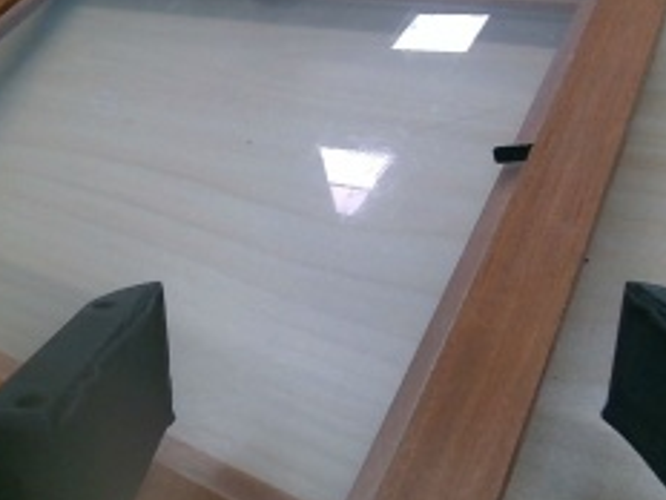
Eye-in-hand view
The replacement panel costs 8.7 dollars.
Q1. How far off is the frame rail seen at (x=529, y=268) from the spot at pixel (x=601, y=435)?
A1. 2.1 in

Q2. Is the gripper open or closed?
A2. Open

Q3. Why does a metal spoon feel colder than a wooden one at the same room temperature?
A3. Metal conducts heat away from your hand faster than wood does.

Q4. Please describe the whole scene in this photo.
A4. A shiny, pale panel with faint wavy grain is bordered by reddish-brown wooden rails, and bright patches of light reflect off it. A small black piece sticks out from the inner edge of the right-hand rail. Two dark gripper fingers reach in from the lower left and right.

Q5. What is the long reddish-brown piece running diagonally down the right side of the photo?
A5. A wooden frame rail

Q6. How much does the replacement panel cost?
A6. The replacement panel costs 8.7 dollars.

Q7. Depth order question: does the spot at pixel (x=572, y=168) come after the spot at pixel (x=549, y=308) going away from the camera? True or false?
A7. true

